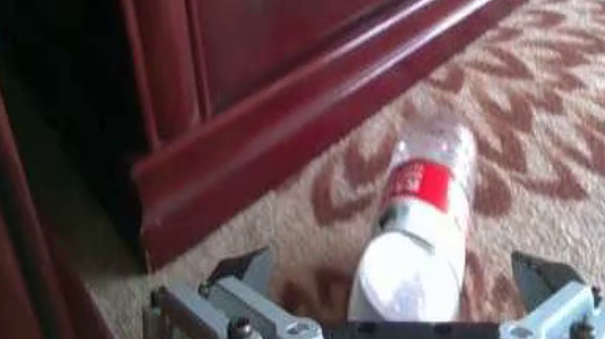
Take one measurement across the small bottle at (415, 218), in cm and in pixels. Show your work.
True size ≈ 5.6 cm
Opposite edges: (382, 214), (469, 226)
Size in the image = √((469 - 382)² + (226 - 214)²) = 88 px
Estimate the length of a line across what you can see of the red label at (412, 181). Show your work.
True size ≈ 4.1 cm
Opposite edges: (390, 176), (449, 189)
Size in the image = √((449 - 390)² + (189 - 176)²) = 60 px
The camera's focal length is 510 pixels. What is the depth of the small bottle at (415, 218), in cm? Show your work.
Distance = focal length · true size / size in the image = 510 · 5.6 / 88 = 32.5 cm
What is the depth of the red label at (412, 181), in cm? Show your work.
Distance = focal length · true size / size in the image = 510 · 4.1 / 60 = 34.9 cm
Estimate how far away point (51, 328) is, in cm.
19.0
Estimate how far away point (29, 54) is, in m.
0.497
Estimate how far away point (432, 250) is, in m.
0.302
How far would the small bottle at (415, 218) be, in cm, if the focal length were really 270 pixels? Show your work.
Distance = focal length · true size / size in the image = 270 · 5.6 / 88 = 17.2 cm
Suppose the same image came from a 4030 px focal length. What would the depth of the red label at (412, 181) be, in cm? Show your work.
Distance = focal length · true size / size in the image = 4030 · 4.1 / 60 = 275.4 cm
